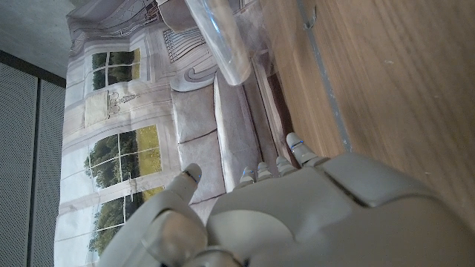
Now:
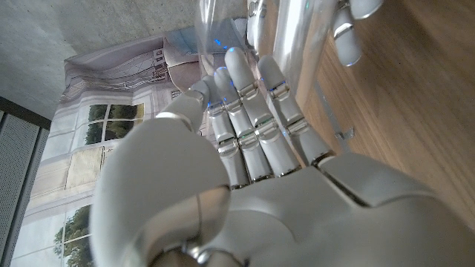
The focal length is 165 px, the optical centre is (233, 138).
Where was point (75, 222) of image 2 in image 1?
[96, 152]
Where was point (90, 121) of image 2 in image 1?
[94, 69]
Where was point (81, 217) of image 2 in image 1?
[99, 148]
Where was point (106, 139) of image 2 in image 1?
[109, 83]
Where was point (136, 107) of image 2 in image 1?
[133, 53]
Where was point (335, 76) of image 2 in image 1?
out of view
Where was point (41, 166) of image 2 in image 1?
[65, 112]
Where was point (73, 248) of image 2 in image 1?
[98, 171]
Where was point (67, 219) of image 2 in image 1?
[90, 151]
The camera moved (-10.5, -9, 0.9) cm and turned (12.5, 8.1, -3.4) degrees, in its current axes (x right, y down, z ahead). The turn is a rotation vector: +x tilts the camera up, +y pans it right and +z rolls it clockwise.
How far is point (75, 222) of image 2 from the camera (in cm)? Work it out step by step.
Match in image 1: (96, 152)
Lens distortion: small, but non-square pixels can throw off triangulation
Depth by eye ≈ 46.7 cm
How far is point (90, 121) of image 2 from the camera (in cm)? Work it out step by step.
Match in image 1: (94, 69)
Lens distortion: small, but non-square pixels can throw off triangulation
Depth by eye ≈ 60.4 cm
